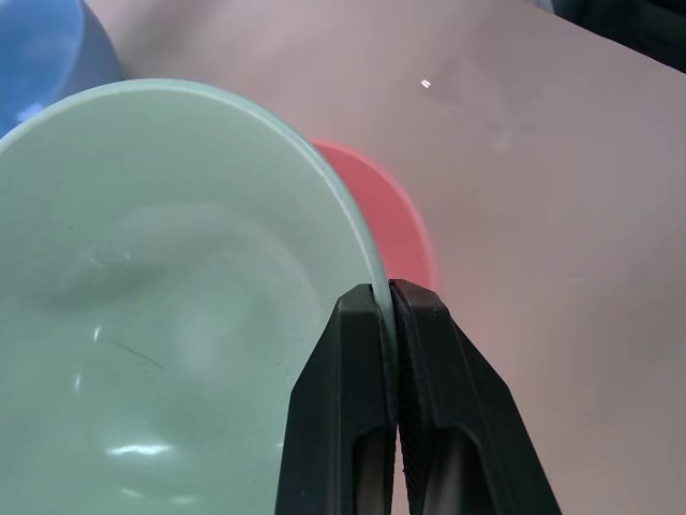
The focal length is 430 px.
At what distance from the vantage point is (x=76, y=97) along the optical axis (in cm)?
10.2

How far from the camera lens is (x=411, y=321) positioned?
73 millimetres

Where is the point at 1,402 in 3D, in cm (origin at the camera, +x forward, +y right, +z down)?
(12.9, -10.6, 4.5)

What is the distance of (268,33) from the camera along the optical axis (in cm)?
27.7

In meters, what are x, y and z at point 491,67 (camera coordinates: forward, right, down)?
(0.219, 0.078, -0.101)

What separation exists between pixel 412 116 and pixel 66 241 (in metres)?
0.173

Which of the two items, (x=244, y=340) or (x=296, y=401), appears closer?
(x=296, y=401)

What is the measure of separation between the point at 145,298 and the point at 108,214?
0.096 feet

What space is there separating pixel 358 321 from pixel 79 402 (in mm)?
115

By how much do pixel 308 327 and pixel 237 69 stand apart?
0.729 ft

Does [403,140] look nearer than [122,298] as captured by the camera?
No

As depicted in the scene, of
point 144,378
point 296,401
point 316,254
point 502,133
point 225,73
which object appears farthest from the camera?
point 225,73

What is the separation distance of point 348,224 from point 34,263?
109 millimetres

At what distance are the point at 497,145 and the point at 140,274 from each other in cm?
17.1

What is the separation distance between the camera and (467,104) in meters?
0.219

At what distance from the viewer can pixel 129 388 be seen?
0.446 ft

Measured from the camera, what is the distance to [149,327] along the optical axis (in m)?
0.137

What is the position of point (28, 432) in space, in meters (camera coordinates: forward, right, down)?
(0.131, -0.099, 0.055)

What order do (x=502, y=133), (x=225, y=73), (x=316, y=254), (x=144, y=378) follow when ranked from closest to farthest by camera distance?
(x=316, y=254)
(x=144, y=378)
(x=502, y=133)
(x=225, y=73)

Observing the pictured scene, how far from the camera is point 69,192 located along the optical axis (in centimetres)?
12.2

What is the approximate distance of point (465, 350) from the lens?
68 mm

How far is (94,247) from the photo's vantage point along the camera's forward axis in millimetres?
134
